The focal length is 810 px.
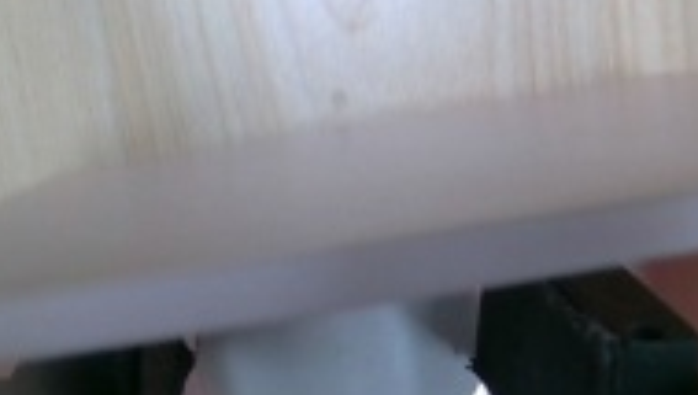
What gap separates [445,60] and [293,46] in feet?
0.10

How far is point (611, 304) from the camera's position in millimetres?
81

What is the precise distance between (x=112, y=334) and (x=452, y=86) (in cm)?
14.1

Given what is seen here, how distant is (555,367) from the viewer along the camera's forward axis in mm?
82

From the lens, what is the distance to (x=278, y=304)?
30mm

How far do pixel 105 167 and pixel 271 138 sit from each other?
0.110 feet

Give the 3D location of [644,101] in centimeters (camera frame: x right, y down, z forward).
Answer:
(5.6, -1.8, 16.2)

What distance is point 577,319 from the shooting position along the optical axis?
0.08 metres

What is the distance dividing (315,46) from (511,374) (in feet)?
0.28

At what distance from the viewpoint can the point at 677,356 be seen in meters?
0.07

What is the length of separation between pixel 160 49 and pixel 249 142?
0.082 ft

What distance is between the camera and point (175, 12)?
155 mm

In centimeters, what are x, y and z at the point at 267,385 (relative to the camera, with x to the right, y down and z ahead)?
(-0.9, 2.1, 9.0)

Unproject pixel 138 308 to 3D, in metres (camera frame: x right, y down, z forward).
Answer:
(-0.008, 0.004, 0.029)

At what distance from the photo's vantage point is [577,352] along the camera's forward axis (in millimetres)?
78

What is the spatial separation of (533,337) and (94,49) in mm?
105

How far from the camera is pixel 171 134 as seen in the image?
15.7 cm

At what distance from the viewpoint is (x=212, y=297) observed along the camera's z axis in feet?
0.10
